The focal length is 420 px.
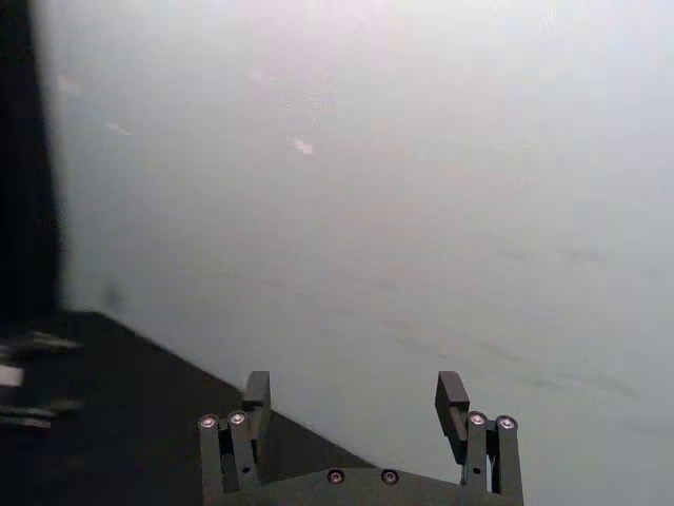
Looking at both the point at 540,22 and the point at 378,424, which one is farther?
the point at 378,424

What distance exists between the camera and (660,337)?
0.314 meters

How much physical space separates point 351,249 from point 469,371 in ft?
0.585

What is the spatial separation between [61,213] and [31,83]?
26.9cm

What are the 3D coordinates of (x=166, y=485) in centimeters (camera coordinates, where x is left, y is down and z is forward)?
(17.6, 24.4, 43.2)

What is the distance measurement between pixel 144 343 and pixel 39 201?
1.385ft

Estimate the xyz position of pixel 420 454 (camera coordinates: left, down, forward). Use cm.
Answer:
(-9.4, 22.2, 45.3)

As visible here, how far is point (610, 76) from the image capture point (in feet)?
1.020

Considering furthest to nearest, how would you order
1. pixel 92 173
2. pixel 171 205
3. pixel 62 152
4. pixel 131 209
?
pixel 62 152 → pixel 92 173 → pixel 131 209 → pixel 171 205

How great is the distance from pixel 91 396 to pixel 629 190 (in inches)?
26.33

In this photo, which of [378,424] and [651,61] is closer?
[651,61]

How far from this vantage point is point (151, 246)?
2.357ft

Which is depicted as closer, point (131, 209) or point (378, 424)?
point (378, 424)

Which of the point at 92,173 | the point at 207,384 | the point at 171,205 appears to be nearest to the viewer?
the point at 207,384

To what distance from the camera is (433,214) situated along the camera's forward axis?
0.409 m

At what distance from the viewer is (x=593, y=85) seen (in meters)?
0.318

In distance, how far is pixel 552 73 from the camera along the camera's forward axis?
33.3cm

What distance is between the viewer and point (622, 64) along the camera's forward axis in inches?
12.02

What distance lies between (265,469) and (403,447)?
0.157 m

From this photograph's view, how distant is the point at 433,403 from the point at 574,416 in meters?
0.132

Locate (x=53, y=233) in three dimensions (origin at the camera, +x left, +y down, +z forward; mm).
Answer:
(623, -44, 910)

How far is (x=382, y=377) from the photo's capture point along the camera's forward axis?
18.50 inches

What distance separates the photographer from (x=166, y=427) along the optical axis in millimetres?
521
